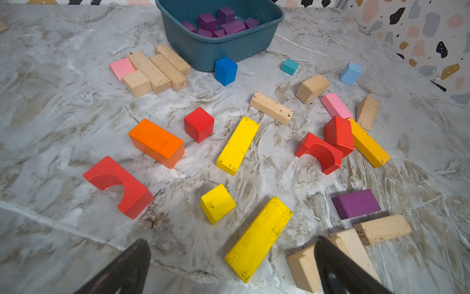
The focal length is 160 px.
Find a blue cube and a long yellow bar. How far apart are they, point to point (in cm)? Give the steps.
Blue cube: pixel (351, 72), depth ~ 36.8 cm
Long yellow bar: pixel (374, 153), depth ~ 27.3 cm
Offset across the image ~ 17.0 cm
Depth offset = 36.8 - 27.3 = 9.5 cm
Straight-line distance = sqrt(offset across the image**2 + depth offset**2) = sqrt(17.0**2 + 9.5**2) = 19.5 cm
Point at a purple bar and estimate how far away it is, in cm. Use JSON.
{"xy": [358, 203], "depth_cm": 22.4}
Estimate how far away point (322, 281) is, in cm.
8.9
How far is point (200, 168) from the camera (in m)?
0.22
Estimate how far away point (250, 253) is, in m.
0.17
